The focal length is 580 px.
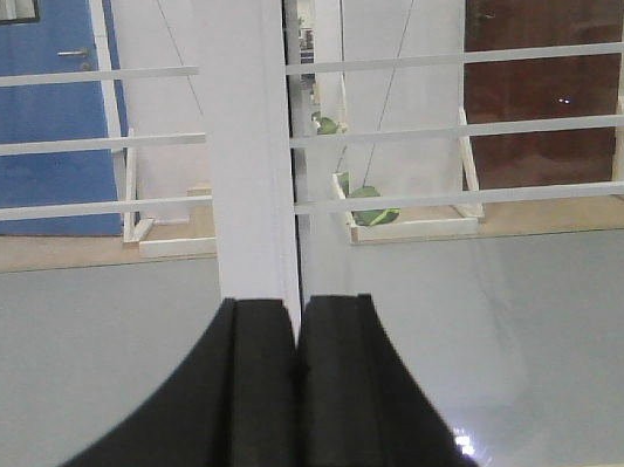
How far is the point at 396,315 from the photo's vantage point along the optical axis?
1.997 ft

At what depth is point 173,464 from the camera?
0.070 meters

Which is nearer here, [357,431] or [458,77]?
[357,431]

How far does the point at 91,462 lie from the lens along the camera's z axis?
6.9 centimetres

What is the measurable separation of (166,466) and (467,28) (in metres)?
0.541

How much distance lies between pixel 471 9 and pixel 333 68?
158 mm

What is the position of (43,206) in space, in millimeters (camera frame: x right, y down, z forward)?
(-274, -28, 593)

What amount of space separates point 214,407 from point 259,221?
0.469m

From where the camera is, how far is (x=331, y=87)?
1.710 feet

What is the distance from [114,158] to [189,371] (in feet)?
1.817

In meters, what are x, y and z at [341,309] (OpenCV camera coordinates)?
(0.005, 0.013, 0.103)

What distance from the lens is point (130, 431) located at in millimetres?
76

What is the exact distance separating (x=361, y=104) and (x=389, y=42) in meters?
0.061

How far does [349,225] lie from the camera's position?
57.1cm

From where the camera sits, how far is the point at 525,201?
562mm

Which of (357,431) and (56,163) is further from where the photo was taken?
(56,163)

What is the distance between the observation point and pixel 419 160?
21.60 inches

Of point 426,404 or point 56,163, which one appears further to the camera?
point 56,163

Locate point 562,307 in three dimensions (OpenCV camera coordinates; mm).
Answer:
(251, 73, 606)

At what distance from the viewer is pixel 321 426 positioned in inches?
3.14

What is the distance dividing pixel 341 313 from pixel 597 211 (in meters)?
0.536
